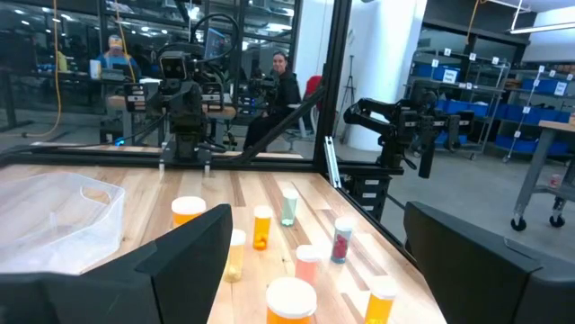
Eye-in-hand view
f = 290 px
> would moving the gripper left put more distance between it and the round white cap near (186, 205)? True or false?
false
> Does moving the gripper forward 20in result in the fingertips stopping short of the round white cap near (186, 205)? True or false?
false
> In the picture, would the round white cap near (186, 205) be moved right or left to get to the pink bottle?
right
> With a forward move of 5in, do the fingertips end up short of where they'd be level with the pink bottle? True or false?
true
